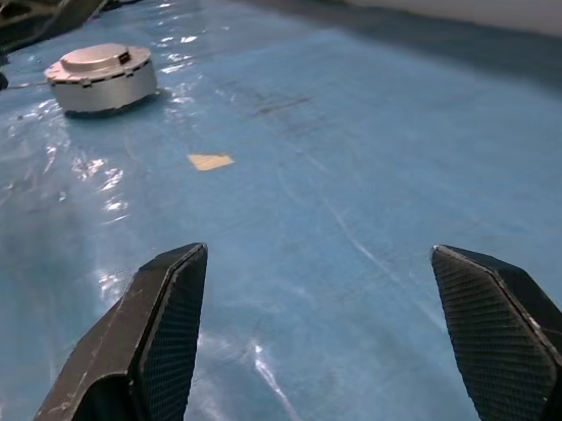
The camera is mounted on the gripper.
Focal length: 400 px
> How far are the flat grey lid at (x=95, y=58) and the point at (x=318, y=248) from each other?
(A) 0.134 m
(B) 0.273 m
B
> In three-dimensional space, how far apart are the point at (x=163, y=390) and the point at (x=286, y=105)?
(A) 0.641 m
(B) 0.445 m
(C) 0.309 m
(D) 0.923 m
C
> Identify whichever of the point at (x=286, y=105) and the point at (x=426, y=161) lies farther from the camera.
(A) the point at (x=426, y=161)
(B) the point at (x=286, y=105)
B
